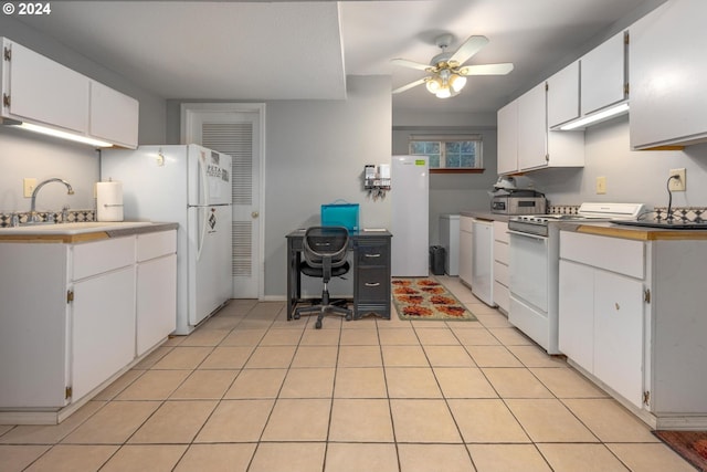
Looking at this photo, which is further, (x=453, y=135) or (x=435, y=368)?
(x=453, y=135)

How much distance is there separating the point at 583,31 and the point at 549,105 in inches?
25.6

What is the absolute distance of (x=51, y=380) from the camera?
171 cm

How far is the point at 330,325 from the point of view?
10.6ft

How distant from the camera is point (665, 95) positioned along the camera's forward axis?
1930mm

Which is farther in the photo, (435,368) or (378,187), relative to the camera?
(378,187)

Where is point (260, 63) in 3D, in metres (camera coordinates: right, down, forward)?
(-0.75, -1.39, 2.93)

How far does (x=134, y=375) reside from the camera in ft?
7.38

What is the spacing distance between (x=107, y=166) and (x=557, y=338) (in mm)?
3564

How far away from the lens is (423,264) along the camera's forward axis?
5262mm

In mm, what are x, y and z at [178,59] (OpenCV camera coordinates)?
(-1360, -1373, 2824)

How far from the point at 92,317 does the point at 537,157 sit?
3.57m

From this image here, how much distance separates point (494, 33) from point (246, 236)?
10.1ft

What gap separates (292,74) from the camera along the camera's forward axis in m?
3.18

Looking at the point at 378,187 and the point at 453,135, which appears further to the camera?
the point at 453,135

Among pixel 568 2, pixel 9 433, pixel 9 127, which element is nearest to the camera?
pixel 9 433

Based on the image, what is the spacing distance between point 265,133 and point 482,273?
2786 millimetres

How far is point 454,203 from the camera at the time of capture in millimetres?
6070

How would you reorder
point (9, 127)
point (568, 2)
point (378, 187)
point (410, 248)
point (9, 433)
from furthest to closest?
point (410, 248), point (378, 187), point (568, 2), point (9, 127), point (9, 433)

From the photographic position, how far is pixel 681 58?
1832 millimetres

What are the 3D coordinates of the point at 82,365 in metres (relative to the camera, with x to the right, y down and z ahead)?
(-1.35, 0.64, 1.81)

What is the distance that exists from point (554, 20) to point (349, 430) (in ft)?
10.8

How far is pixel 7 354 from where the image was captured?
1704mm
